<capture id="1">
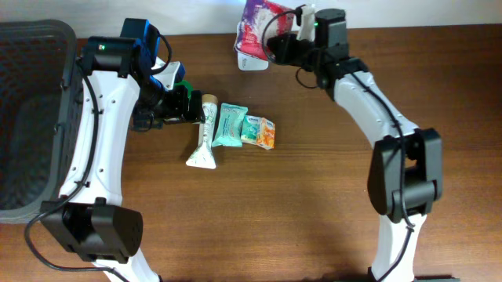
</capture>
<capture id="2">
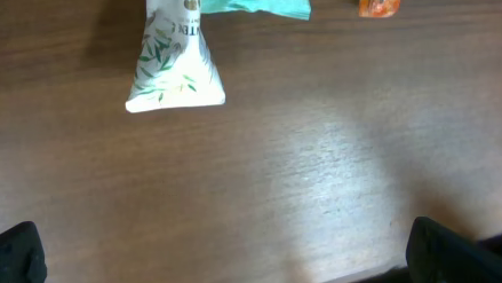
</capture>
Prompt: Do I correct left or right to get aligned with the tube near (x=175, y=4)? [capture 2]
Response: Left

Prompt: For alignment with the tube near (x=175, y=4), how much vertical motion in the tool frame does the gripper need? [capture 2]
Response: Up: 0.028m

